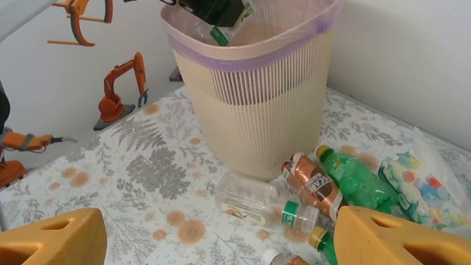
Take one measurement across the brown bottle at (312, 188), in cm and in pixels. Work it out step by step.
Real size ≈ 5.8 cm
Edges: (301, 199), (327, 175)
Size in the image = √((327 - 301)² + (199 - 175)²) = 35 px
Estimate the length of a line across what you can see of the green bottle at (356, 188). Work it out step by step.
Real size ≈ 6.1 cm
Edges: (346, 200), (371, 172)
Size in the image = √((371 - 346)² + (200 - 172)²) = 38 px
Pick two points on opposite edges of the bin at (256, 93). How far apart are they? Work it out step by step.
Real size ≈ 23.4 cm
Edges: (192, 102), (330, 53)
Size in the image = √((330 - 192)² + (102 - 53)²) = 146 px
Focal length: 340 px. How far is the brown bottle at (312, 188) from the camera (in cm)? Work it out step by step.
Depth = focal length · real size / size in the image = 340 · 5.8 / 35 = 56.3 cm
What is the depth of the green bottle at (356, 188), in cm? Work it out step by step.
Depth = focal length · real size / size in the image = 340 · 6.1 / 38 = 54.6 cm
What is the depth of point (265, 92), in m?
0.474
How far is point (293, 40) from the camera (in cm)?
44.5
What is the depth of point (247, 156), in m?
0.572
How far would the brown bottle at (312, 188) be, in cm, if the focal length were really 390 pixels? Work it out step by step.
Depth = focal length · real size / size in the image = 390 · 5.8 / 35 = 64.6 cm
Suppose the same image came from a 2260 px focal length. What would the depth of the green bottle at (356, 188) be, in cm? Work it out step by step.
Depth = focal length · real size / size in the image = 2260 · 6.1 / 38 = 362.8 cm
